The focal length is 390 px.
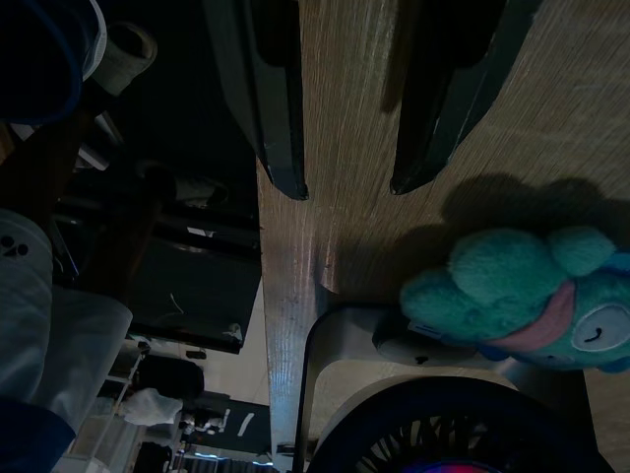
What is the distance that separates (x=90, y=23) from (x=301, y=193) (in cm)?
79.4

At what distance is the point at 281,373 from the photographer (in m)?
0.351

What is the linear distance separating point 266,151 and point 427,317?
5.10 inches

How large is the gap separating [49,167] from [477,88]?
921mm

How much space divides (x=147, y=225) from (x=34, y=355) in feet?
1.404

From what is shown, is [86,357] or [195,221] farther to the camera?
[195,221]

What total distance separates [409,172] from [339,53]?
0.048 m

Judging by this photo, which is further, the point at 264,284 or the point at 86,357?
the point at 86,357

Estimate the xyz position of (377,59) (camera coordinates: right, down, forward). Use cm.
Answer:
(1.9, -5.5, 11.8)

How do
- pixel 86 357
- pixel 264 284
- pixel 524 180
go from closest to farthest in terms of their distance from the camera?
1. pixel 524 180
2. pixel 264 284
3. pixel 86 357

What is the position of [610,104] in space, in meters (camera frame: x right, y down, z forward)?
(0.095, -0.044, 0.124)

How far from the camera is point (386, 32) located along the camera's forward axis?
0.110 metres

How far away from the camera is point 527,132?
0.444 feet

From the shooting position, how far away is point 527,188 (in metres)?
0.154

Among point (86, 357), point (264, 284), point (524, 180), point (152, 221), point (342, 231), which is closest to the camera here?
point (524, 180)

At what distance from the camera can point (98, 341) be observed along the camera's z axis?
732 mm

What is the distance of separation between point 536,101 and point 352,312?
0.473ft

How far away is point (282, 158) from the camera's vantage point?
0.276 ft

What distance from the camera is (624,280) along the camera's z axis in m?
0.153

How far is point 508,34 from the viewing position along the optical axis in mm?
61

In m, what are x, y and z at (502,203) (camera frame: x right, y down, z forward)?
(0.078, -0.015, 0.160)

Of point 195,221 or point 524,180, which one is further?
point 195,221

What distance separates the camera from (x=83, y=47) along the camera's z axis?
2.216 feet
